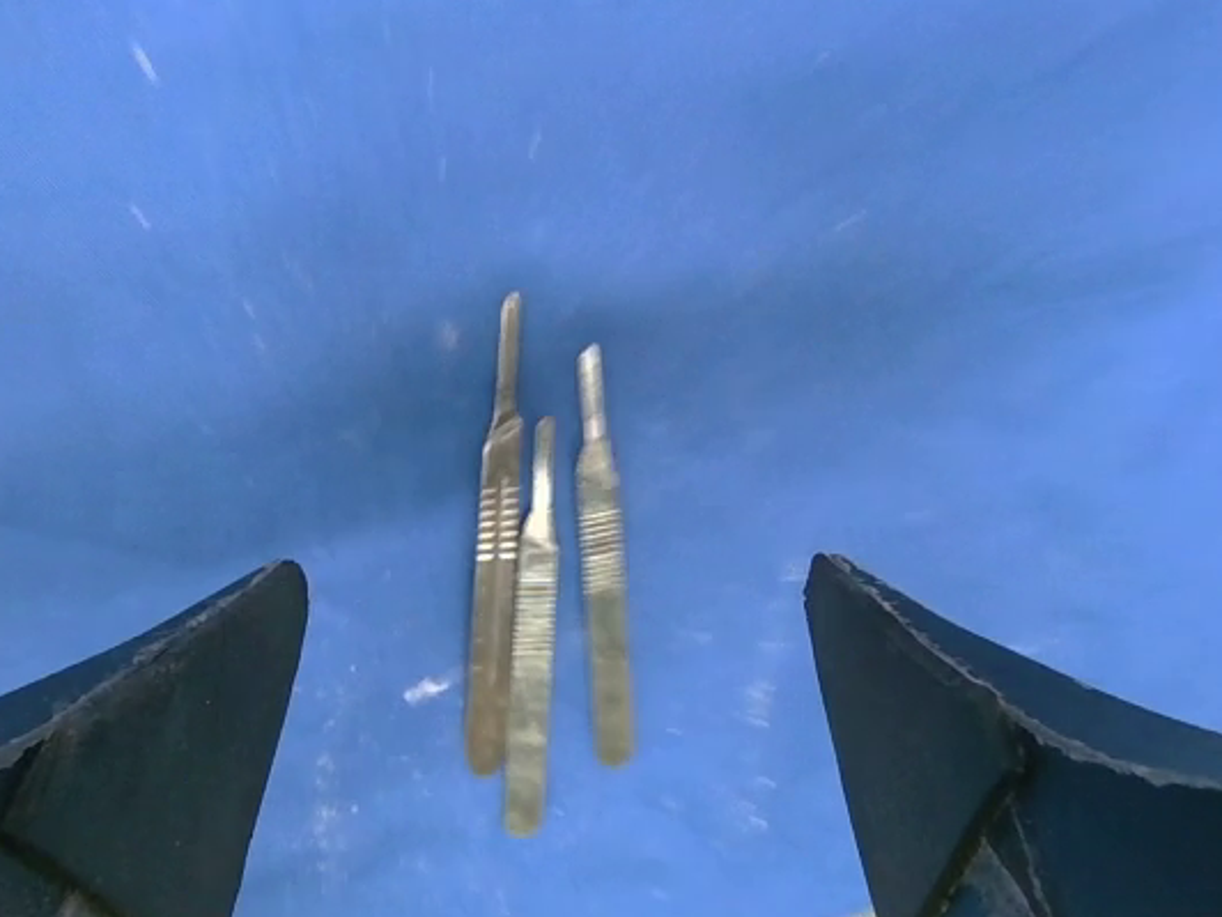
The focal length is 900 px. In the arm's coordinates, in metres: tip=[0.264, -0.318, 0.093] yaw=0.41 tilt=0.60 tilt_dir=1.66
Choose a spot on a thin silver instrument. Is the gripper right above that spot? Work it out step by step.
Thin silver instrument: at (497, 520)
Where the gripper would land: (508, 447)
Error right in the image ≈ -0.003 m
Error up in the image ≈ -0.019 m
Image right, in the arm's axes = (cos(yaw), sin(yaw)) = (cos(0.41), sin(0.41)) = (0.917, 0.399)
Image up, in the arm's axes = (-sin(yaw), cos(yaw)) = (-0.399, 0.917)
Move = error right · image right + error up · image up = -0.003 · (0.917, 0.399) + (-0.019) · (-0.399, 0.917) = (0.005, -0.019) m
Target = tip + move = (0.264, -0.318) + (0.005, -0.019) = (0.269, -0.337) m
Length of the move = √(0.005² + (-0.019)²) = 0.01965 m
Lined up (within 0.02 m)? 0.01965 < 0.02, so yes
